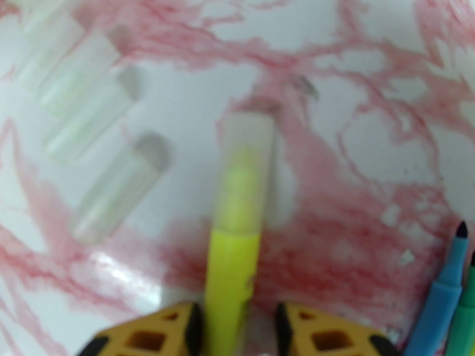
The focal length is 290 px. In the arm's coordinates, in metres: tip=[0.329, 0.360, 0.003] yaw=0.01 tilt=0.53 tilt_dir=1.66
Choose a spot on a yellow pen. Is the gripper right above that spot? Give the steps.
Yellow pen: at (233, 245)
Going straight down, the gripper lands at: (245, 318)
Error right in the picture ≈ -0.003 m
Error up in the picture ≈ 0.029 m
Picture right, in the arm's axes = (cos(yaw), sin(yaw)) = (cos(0.01), sin(0.01)) = (1.000, 0.010)
Picture up, in the arm's axes = (-sin(yaw), cos(yaw)) = (-0.010, 1.000)
Move = error right × picture right + error up × picture up = -0.003 × (1.000, 0.010) + 0.029 × (-0.010, 1.000) = (-0.003, 0.029) m
New position = tip + move = (0.329, 0.360) + (-0.003, 0.029) = (0.326, 0.389) m
Length of the move = √((-0.003)² + 0.029²) = 0.029 m
Lined up (within 0.02 m)? 0.029 ≥ 0.02, so no
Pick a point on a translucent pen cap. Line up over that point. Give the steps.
Translucent pen cap: at (248, 142)
Going straight down, the gripper lands at: (245, 318)
Error right in the picture ≈ 0.002 m
Error up in the picture ≈ 0.060 m
Picture right, in the arm's axes = (cos(yaw), sin(yaw)) = (cos(0.01), sin(0.01)) = (1.000, 0.010)
Picture up, in the arm's axes = (-sin(yaw), cos(yaw)) = (-0.010, 1.000)
Move = error right × picture right + error up × picture up = 0.002 × (1.000, 0.010) + 0.060 × (-0.010, 1.000) = (0.001, 0.060) m
New position = tip + move = (0.329, 0.360) + (0.001, 0.060) = (0.330, 0.420) m
Length of the move = √(0.001² + 0.060²) = 0.060 m
Already lined up (within 0.02 m)? 0.060 ≥ 0.02, so no
